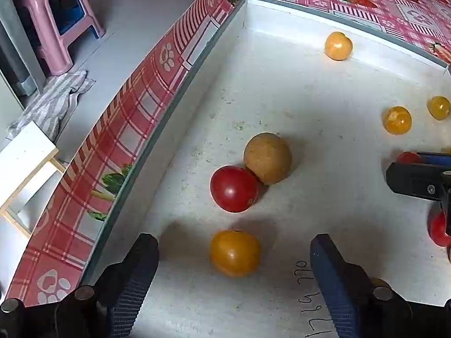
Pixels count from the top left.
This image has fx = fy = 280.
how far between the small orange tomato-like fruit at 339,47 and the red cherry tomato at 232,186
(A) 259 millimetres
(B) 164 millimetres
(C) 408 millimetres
(B)
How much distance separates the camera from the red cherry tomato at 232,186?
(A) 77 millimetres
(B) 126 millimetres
(B)
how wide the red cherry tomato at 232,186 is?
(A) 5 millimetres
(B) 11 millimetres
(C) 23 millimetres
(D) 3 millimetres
(C)
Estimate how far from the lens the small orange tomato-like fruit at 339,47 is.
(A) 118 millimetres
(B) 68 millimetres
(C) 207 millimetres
(C)
